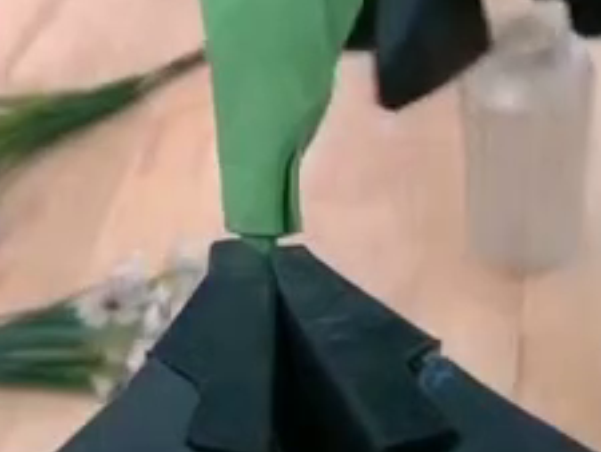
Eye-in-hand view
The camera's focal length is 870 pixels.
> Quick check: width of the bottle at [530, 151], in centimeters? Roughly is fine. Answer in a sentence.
To grasp the bottle at [530, 151], the gripper must open about 5 cm.
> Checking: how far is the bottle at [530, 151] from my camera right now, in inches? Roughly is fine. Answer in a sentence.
The bottle at [530, 151] has a depth from the camera of 14 in.
